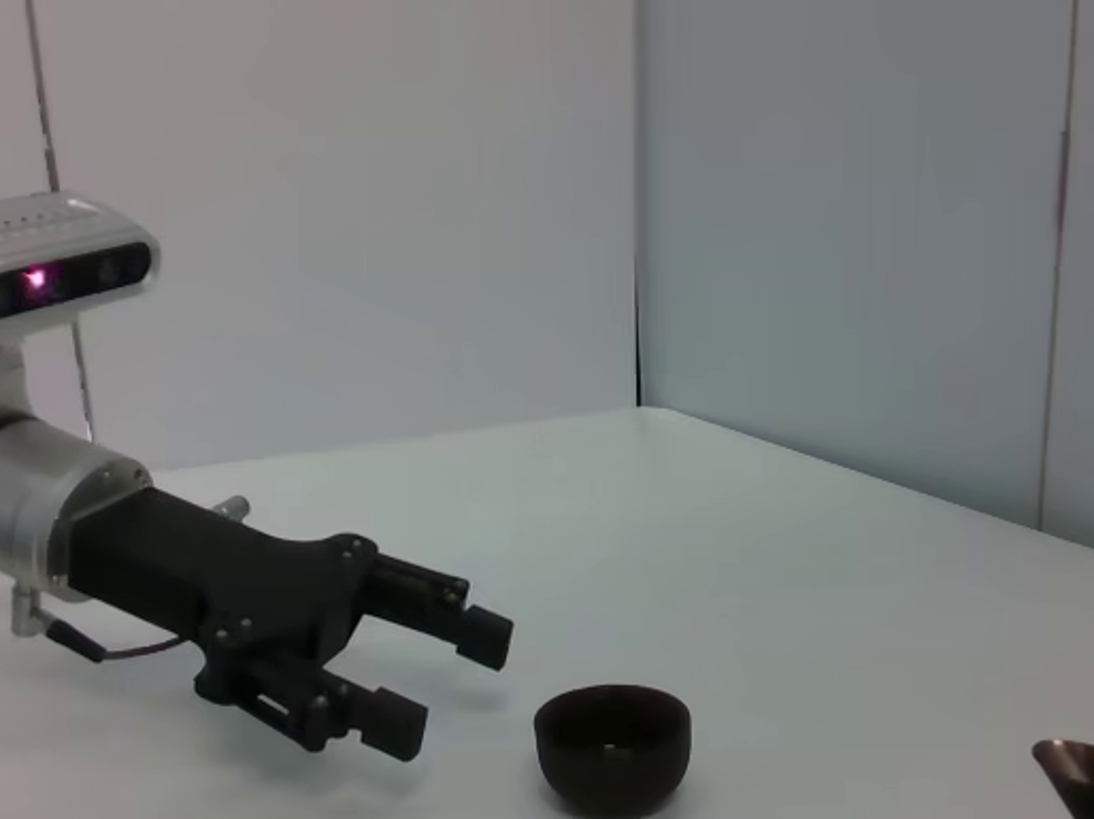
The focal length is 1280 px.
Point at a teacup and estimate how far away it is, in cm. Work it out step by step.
Location: (611, 745)
Edges: (537, 753), (688, 753)
Span in the image = 688 - 537 = 151 px
Actual span ≈ 4.8 cm
Distance from the camera = focal length × actual span / span in the image = 1280 × 4.8 / 151 = 40.7 cm
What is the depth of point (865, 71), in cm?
72.8
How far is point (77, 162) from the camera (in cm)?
75.1
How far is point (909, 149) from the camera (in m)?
0.712
